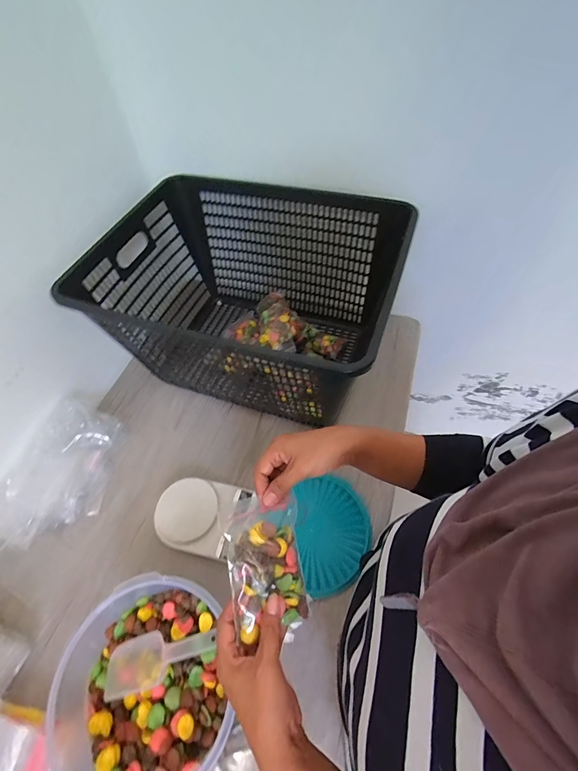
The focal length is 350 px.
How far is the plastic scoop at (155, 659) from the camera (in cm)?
43.6
